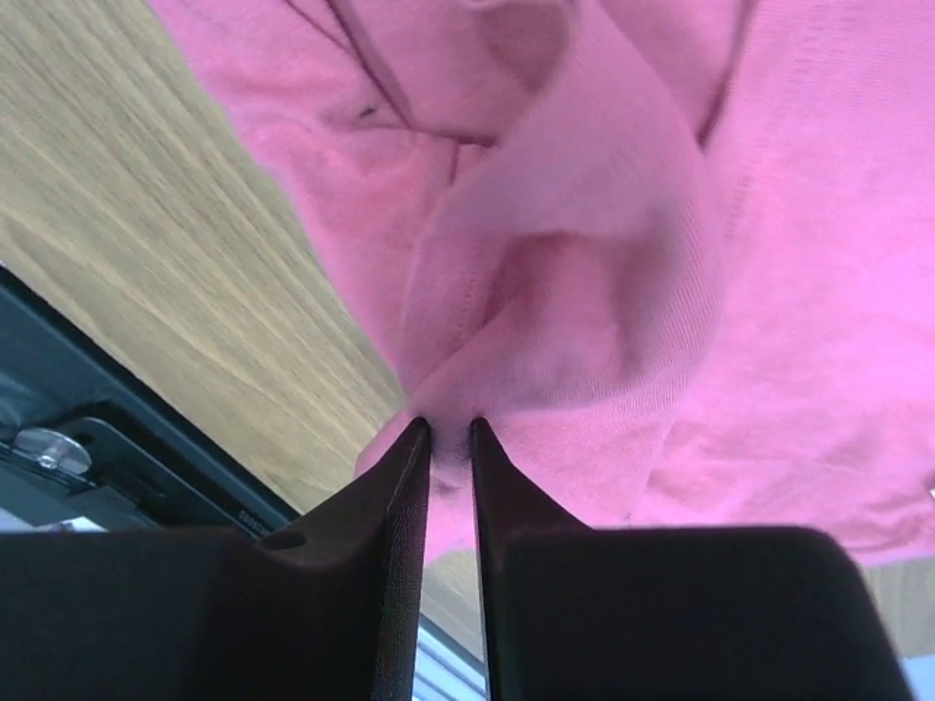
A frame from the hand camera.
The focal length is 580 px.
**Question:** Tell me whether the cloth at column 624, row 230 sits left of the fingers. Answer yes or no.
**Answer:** No

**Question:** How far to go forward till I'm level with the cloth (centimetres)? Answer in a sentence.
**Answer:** The remaining forward travel before the fingers are even with the cloth is 3.6 centimeters.

